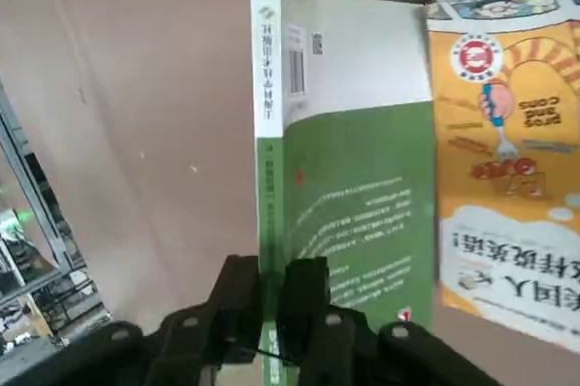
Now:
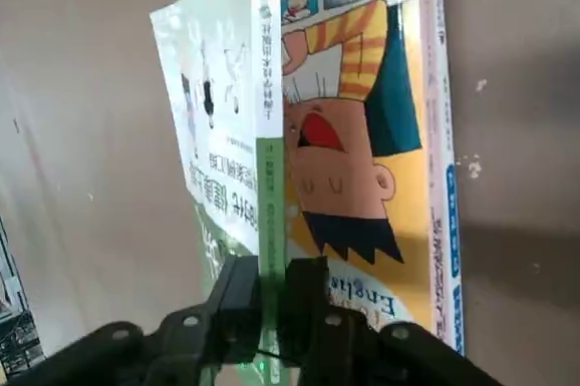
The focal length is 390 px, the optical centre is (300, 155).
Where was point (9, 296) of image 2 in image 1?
[56, 256]
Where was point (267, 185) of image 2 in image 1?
moved
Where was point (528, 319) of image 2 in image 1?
out of view
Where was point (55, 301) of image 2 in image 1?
[128, 262]
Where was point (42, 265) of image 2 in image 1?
[112, 228]
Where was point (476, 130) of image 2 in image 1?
out of view
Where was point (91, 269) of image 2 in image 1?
[188, 234]
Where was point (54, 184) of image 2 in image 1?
[138, 152]
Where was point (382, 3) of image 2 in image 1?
out of view
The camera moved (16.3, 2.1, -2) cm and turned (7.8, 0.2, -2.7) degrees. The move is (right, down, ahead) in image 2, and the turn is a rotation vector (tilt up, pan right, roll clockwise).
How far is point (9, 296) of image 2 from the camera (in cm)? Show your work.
Match in image 1: (56, 256)
Lens distortion: small
Without the rotation = (56, 256) rotated by (-7.8, -0.2, 2.7) degrees = (37, 303)
Shift in x = 37 - 9 = 28 px
Pixels from centre = 37 - 300 = -263 px
Depth = (focal length * move right - pixels from centre * move ahead) / shift = (390 * 16.3 - (-263) * (-2)) / 28 = (6357 - 526) / 28 = 5831 / 28 = 208.2 cm
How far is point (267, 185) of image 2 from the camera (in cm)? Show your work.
Match in image 1: it moved, so can't triangulate
Depth: about 12.0 cm
